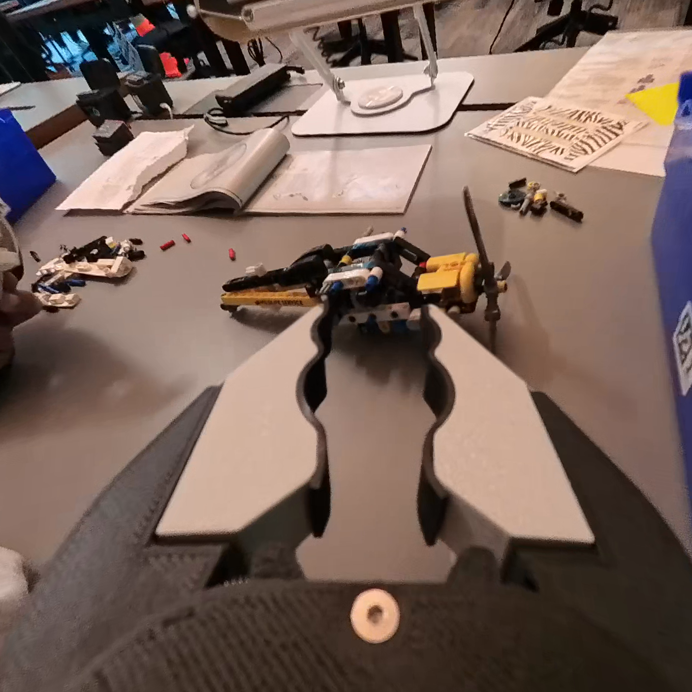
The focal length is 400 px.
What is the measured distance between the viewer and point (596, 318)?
0.802 feet

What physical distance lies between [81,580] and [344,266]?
0.221 metres

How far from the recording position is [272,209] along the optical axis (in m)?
0.433

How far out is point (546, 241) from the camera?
0.981 feet

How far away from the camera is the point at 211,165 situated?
518 millimetres

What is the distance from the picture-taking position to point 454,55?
8.059 ft

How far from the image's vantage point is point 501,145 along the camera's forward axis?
0.400 meters

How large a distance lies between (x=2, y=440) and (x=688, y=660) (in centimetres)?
41.5

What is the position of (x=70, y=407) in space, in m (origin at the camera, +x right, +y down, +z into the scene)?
(-0.213, 0.048, 0.331)

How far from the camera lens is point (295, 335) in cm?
11.4

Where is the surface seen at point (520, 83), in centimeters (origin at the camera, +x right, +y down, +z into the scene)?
(22.1, -32.9, 47.5)

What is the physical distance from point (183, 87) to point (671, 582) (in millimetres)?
1038

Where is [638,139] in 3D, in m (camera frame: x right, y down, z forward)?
(0.274, -0.194, 0.345)

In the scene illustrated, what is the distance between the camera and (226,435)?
83mm

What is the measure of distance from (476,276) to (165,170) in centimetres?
52.2

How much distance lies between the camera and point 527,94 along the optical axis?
454 millimetres

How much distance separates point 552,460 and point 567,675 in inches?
1.42

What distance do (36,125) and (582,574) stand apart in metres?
1.086
